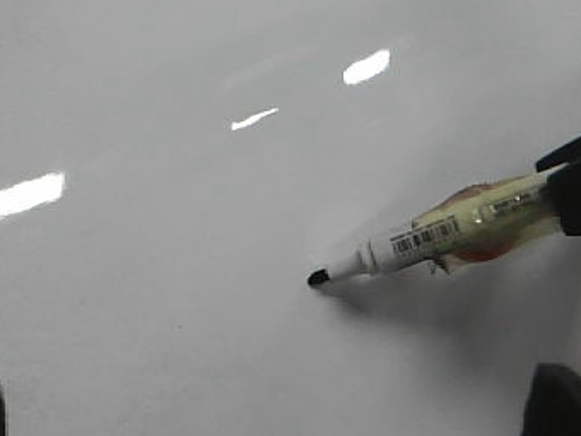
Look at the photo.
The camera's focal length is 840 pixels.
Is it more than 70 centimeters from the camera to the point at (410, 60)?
No.
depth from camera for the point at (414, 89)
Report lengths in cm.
34.9
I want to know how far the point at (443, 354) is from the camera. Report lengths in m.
0.342
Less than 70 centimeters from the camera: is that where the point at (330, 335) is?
Yes.
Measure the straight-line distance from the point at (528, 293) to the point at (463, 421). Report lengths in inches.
2.6
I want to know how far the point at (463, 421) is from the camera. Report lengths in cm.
34.4
